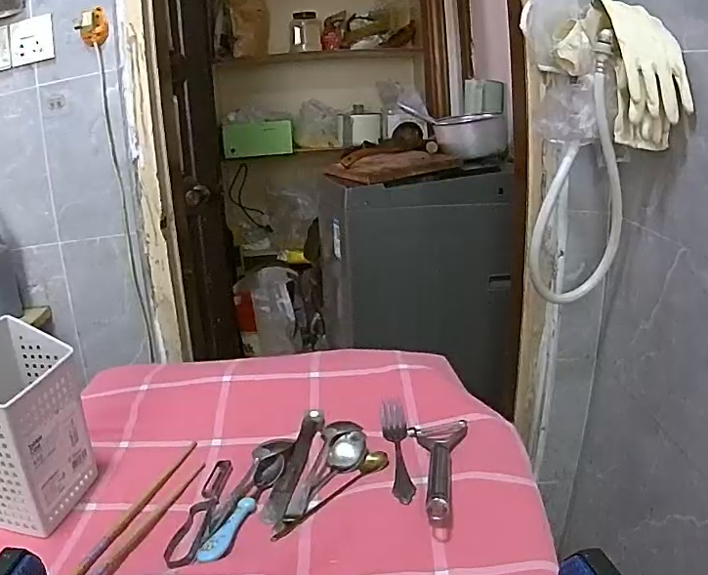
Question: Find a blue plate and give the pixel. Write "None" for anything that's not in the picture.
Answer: None

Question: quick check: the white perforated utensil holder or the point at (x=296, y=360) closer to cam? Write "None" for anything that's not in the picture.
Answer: the white perforated utensil holder

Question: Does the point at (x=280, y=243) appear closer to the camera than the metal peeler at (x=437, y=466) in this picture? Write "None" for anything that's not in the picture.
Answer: no

